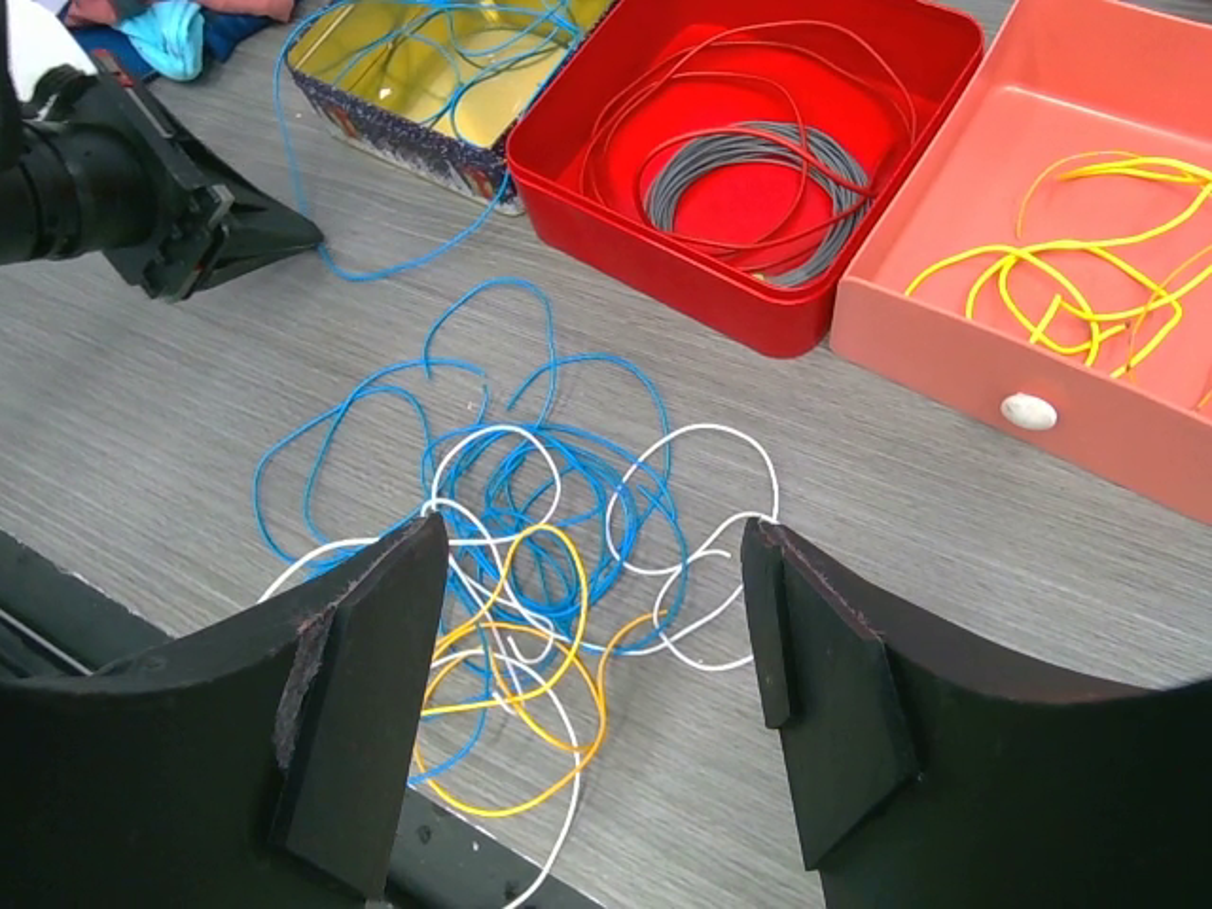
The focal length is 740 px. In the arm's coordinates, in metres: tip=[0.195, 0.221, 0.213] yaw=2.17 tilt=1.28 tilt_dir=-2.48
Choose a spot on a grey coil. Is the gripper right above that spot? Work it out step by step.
Grey coil: at (709, 152)
Going straight down, the gripper lands at: (690, 667)
Offset right in the image ≈ 0.024 m
Offset up in the image ≈ 0.277 m
Image right, in the arm's axes = (cos(yaw), sin(yaw)) = (cos(2.17), sin(2.17)) = (-0.564, 0.826)
Image up, in the arm's axes = (-sin(yaw), cos(yaw)) = (-0.826, -0.564)
Move = offset right × image right + offset up × image up = 0.024 × (-0.564, 0.826) + 0.277 × (-0.826, -0.564) = (-0.242, -0.136) m
Goal = tip + move = (0.195, 0.221) + (-0.242, -0.136) = (-0.047, 0.085) m
Length of the move = √((-0.242)² + (-0.136)²) = 0.278 m
Lined up (within 0.02 m)? 0.278 ≥ 0.02, so no
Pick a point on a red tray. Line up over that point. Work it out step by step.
Red tray: at (928, 42)
Going straight down, the gripper lands at: (690, 667)
Offset right in the image ≈ 0.140 m
Offset up in the image ≈ 0.303 m
Image right, in the arm's axes = (cos(yaw), sin(yaw)) = (cos(2.17), sin(2.17)) = (-0.564, 0.826)
Image up, in the arm's axes = (-sin(yaw), cos(yaw)) = (-0.826, -0.564)
Move = offset right × image right + offset up × image up = 0.140 × (-0.564, 0.826) + 0.303 × (-0.826, -0.564) = (-0.329, -0.055) m
Goal = tip + move = (0.195, 0.221) + (-0.329, -0.055) = (-0.134, 0.166) m
Length of the move = √((-0.329)² + (-0.055)²) = 0.334 m
Lined up to begin with (within 0.02 m)? 0.334 ≥ 0.02, so no
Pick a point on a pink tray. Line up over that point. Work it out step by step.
Pink tray: at (1080, 74)
Going straight down, the gripper lands at: (690, 667)
Offset right in the image ≈ 0.216 m
Offset up in the image ≈ 0.287 m
Image right, in the arm's axes = (cos(yaw), sin(yaw)) = (cos(2.17), sin(2.17)) = (-0.564, 0.826)
Image up, in the arm's axes = (-sin(yaw), cos(yaw)) = (-0.826, -0.564)
Move = offset right × image right + offset up × image up = 0.216 × (-0.564, 0.826) + 0.287 × (-0.826, -0.564) = (-0.359, 0.017) m
Goal = tip + move = (0.195, 0.221) + (-0.359, 0.017) = (-0.164, 0.238) m
Length of the move = √((-0.359)² + 0.017²) = 0.359 m
Lined up to begin with (within 0.02 m)? 0.359 ≥ 0.02, so no
